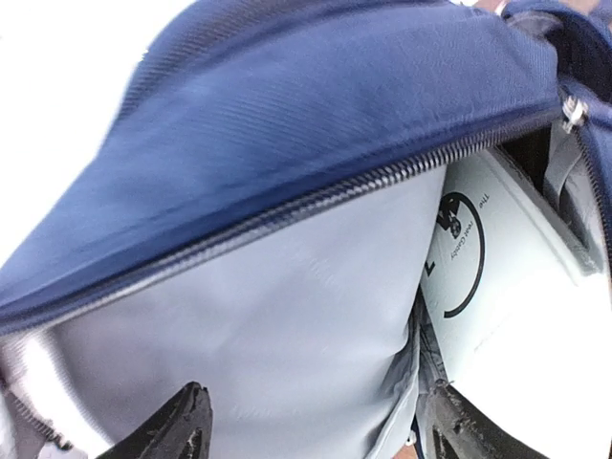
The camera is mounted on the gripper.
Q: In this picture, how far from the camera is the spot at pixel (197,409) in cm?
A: Around 8.4 cm
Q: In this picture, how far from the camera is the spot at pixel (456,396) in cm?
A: Around 7.6 cm
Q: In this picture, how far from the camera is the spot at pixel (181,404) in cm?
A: Around 7.6 cm
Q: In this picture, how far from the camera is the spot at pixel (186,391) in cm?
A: Around 8.3 cm
